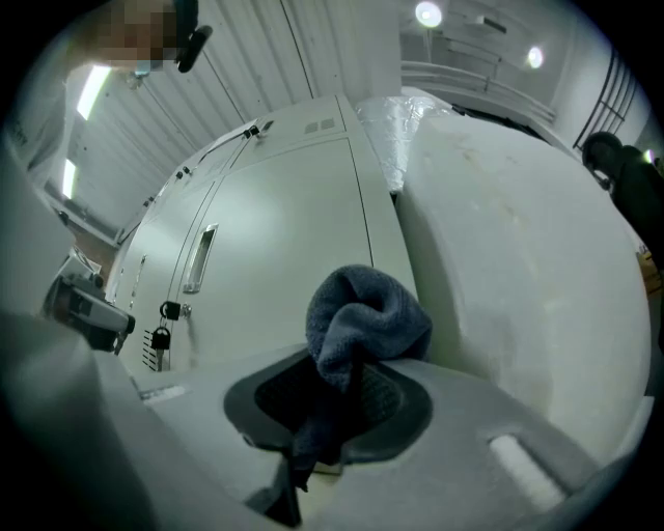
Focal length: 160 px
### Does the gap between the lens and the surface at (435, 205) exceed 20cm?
no

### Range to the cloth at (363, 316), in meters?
0.08m

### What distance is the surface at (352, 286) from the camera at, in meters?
0.09m

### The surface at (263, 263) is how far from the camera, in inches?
6in

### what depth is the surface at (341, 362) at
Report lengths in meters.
0.07m

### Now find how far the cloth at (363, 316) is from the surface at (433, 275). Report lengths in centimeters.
8cm

